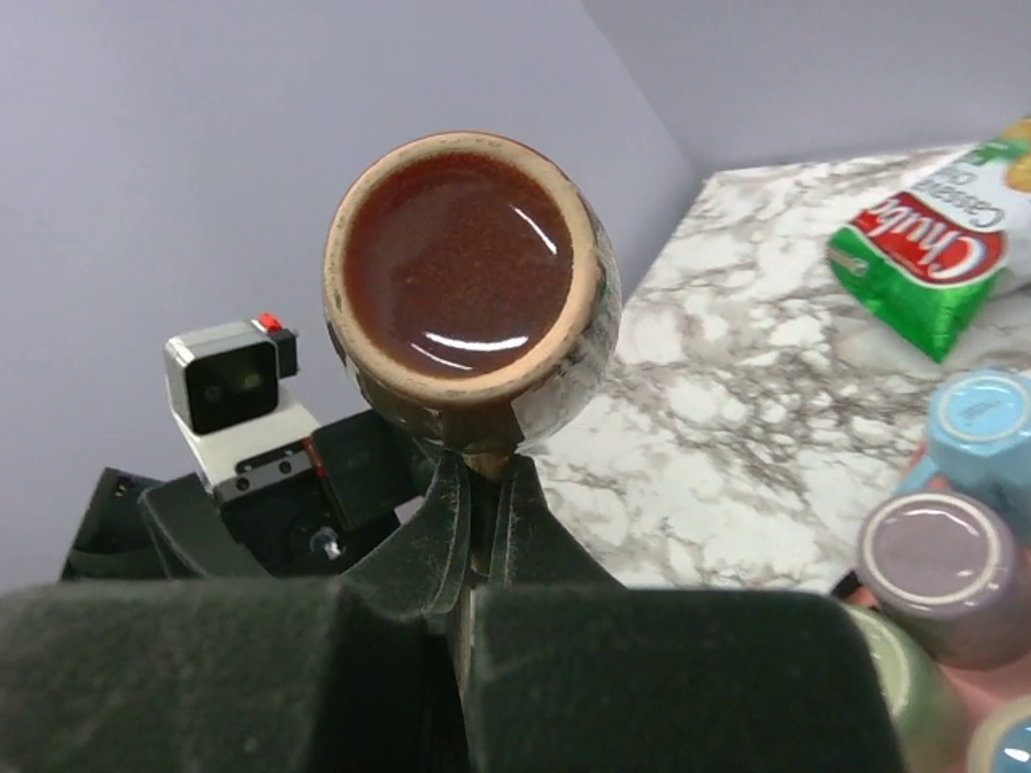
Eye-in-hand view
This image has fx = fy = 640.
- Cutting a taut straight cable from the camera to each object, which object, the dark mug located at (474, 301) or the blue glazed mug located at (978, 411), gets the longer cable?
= the blue glazed mug
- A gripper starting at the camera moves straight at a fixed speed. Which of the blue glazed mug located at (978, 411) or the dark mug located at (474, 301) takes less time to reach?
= the dark mug
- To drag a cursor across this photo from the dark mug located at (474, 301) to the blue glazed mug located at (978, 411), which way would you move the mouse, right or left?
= right
